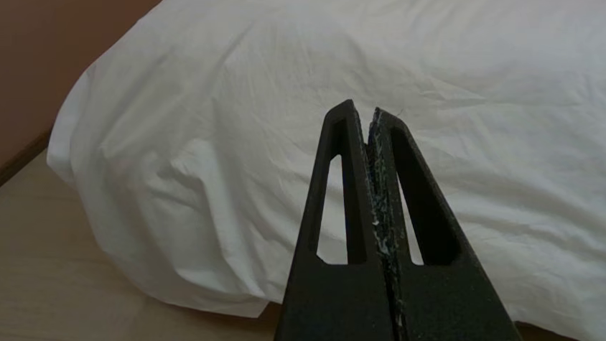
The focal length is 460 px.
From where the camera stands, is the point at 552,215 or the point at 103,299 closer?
the point at 552,215

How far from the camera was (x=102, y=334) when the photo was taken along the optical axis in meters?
0.919

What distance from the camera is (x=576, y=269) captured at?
0.573 metres

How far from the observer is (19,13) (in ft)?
4.430

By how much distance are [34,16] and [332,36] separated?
3.962 feet

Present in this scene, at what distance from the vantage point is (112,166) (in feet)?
2.294

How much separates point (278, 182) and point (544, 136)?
0.335 m

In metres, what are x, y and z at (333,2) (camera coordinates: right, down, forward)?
(0.043, -0.237, 0.635)

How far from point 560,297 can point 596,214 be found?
0.394 feet

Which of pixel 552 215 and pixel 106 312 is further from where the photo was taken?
pixel 106 312

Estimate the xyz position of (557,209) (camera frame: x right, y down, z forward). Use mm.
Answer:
(315, 49, 554)

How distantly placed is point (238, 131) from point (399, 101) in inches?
8.53

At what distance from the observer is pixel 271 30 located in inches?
24.14

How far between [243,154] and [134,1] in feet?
5.333

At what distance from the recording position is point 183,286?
2.555 feet

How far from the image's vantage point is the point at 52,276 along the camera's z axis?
1051mm

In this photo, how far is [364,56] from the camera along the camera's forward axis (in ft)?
1.899

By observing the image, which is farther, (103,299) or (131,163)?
(103,299)

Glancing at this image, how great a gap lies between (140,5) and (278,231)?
173.4cm

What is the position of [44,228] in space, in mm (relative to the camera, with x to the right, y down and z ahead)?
(-633, 140, 1180)

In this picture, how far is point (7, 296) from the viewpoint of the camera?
1.010m
